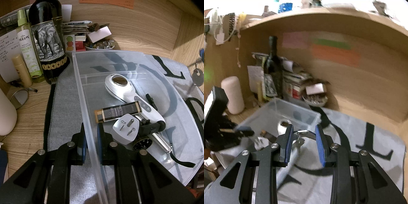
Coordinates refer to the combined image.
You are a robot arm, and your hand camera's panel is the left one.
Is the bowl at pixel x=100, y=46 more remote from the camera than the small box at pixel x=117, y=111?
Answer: yes
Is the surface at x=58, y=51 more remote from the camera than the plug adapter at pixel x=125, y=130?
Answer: yes
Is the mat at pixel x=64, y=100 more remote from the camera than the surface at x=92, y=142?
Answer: yes
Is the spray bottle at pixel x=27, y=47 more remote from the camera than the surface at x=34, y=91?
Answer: no
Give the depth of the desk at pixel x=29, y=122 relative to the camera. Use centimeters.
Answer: 15.8 cm
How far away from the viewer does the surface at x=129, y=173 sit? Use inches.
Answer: 1.8 in
